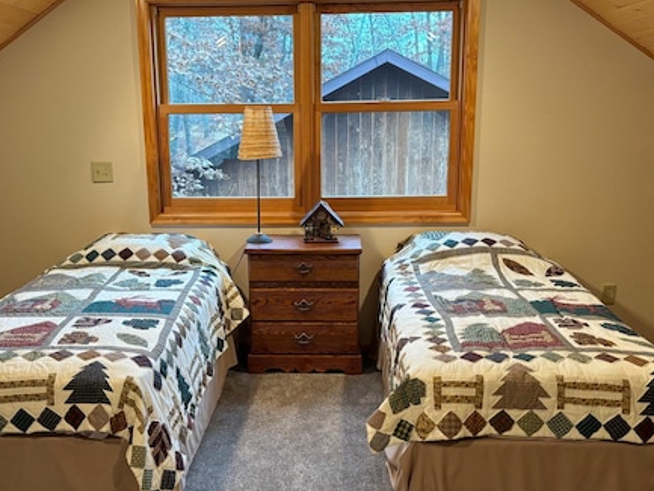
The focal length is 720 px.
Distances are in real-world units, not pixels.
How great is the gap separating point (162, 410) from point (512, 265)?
5.56ft

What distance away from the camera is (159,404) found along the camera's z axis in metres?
2.12

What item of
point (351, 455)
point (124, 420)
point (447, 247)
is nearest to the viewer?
point (124, 420)

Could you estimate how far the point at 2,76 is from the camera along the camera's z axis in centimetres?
338

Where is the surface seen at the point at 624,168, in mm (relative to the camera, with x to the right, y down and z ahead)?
(1405, -362, 3470)

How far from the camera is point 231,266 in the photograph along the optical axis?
11.8 feet

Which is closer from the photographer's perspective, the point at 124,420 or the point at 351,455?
the point at 124,420

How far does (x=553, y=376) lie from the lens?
80.9 inches

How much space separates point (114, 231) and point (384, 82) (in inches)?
60.0

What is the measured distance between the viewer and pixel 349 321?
3.27 meters

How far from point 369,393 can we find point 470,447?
106cm

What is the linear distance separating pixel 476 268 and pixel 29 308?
1.82m

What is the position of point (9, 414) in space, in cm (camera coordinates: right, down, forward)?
(-91, 49, 201)

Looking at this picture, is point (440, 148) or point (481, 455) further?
point (440, 148)

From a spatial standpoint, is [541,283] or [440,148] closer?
[541,283]

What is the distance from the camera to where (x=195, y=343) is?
8.64 feet

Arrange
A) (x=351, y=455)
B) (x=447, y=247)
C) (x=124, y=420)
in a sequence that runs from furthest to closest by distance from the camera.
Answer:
1. (x=447, y=247)
2. (x=351, y=455)
3. (x=124, y=420)

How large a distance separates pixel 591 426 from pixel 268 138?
1883mm

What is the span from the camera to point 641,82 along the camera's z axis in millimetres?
3367

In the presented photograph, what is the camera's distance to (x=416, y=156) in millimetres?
3574

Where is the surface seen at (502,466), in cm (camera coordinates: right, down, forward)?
(51, 64, 209)

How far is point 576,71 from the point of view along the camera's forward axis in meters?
3.38

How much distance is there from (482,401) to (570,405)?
0.24 metres
